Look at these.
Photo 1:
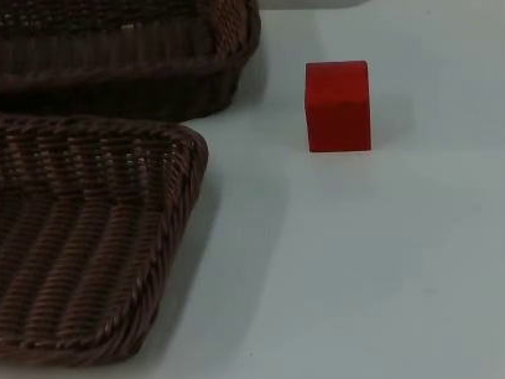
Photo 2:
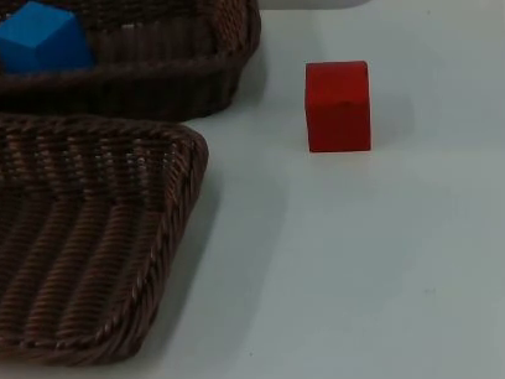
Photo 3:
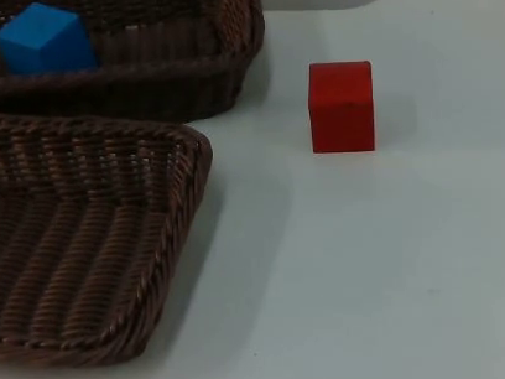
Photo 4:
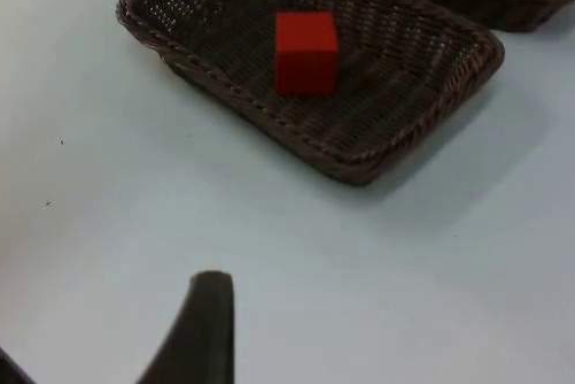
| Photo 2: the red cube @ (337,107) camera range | 55.7 cm |
